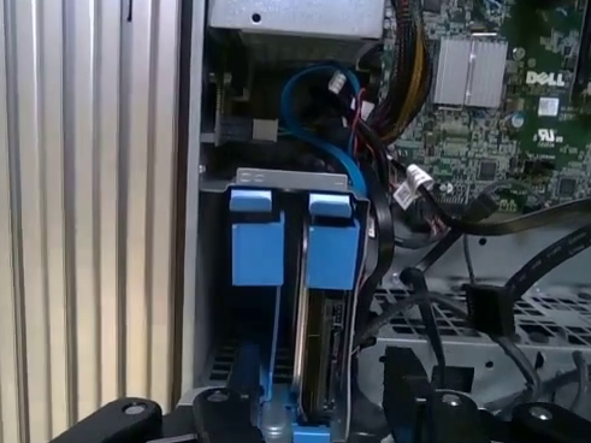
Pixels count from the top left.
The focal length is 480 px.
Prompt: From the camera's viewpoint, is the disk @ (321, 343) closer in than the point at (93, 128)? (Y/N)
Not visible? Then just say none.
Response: Y

